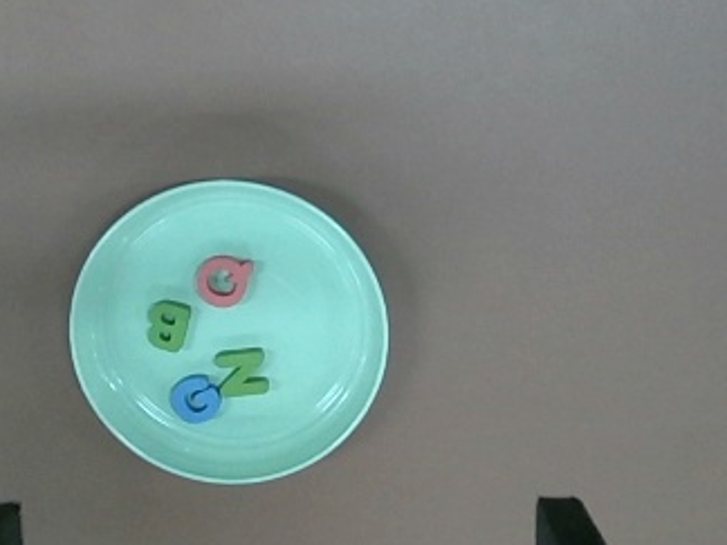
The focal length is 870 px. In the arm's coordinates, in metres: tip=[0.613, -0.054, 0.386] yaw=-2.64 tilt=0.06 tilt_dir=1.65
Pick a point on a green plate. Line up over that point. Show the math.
Green plate: at (313, 265)
Where the gripper would land: (329, 187)
Gap right in the image ≈ -0.010 m
Gap up in the image ≈ -0.049 m
Image right, in the arm's axes = (cos(yaw), sin(yaw)) = (cos(-2.64), sin(-2.64)) = (-0.877, -0.481)
Image up, in the arm's axes = (-sin(yaw), cos(yaw)) = (0.481, -0.877)
Move = gap right × image right + gap up × image up = -0.010 × (-0.877, -0.481) + (-0.049) × (0.481, -0.877) = (-0.015, 0.048) m
Target = tip + move = (0.613, -0.054) + (-0.015, 0.048) = (0.598, -0.006) m
Length of the move = √((-0.015)² + 0.048²) = 0.050 m
Already lined up (within 0.02 m)? 0.050 ≥ 0.02, so no
